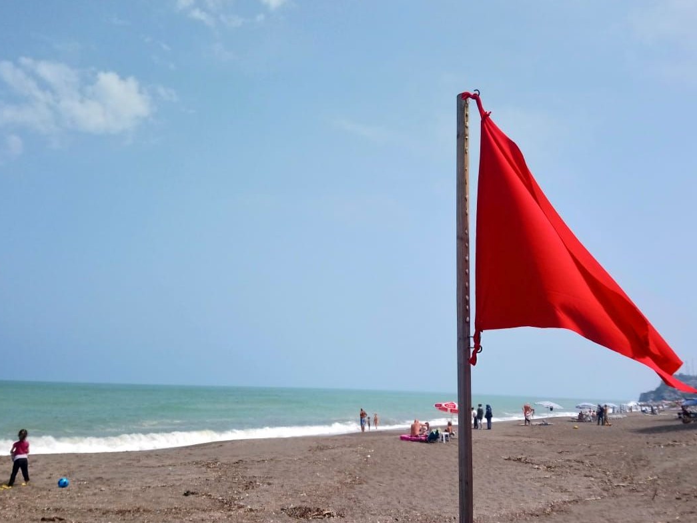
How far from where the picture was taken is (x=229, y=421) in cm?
5591

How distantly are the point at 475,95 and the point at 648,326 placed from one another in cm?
187

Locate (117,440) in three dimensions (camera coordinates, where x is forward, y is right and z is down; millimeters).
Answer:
(34776, -11803, 9162)

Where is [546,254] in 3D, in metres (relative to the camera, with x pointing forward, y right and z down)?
(4.29, 1.26, -0.04)

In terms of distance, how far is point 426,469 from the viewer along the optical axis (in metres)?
18.5

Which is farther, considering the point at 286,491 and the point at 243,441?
the point at 243,441

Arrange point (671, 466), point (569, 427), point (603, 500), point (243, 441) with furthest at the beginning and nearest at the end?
point (569, 427) > point (243, 441) > point (671, 466) > point (603, 500)

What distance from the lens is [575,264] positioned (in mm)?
4427

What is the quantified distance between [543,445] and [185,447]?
1402 cm

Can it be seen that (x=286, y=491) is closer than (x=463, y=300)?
No

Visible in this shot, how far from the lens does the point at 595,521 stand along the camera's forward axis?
11.0 meters

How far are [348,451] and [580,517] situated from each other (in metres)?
12.1

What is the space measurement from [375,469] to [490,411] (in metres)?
21.8

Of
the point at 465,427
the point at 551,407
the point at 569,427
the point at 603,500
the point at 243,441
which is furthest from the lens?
the point at 551,407

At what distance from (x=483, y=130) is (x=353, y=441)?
78.2 ft

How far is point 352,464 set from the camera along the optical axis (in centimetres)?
1950

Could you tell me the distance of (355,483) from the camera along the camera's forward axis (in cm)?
1608

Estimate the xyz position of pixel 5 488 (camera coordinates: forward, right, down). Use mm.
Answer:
(15836, -7985, 5280)

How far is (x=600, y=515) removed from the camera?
11.5 meters

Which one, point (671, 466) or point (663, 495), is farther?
point (671, 466)

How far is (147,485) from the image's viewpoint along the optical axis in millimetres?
15975

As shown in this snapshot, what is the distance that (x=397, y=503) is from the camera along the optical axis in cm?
1347

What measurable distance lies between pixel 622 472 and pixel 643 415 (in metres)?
42.5
